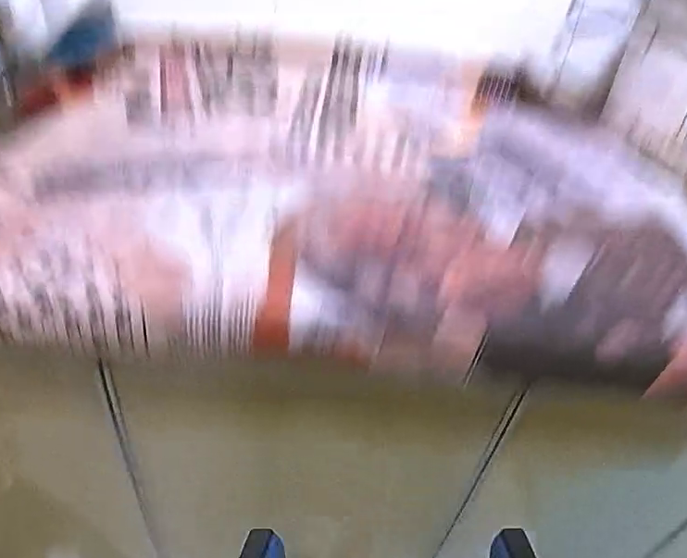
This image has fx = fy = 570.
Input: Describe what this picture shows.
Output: A blurred view from above the gripper's two dark tips shows a cluttered surface with reddish, white and dark shapes, above plain greenish-beige panels split by dark seams.
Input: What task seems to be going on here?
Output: The gripper seems to be moving near a cluttered surface, but the exact task isn't clear.
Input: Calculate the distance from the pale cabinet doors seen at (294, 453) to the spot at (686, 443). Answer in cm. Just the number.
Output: 39
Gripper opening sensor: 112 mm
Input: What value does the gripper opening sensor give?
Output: The gripper opening sensor reads 112 mm.
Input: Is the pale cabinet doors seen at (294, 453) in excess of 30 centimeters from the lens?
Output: Yep
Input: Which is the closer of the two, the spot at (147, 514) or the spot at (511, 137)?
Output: spot at (147, 514)
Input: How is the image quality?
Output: Very blurry and smeared, with a bright top
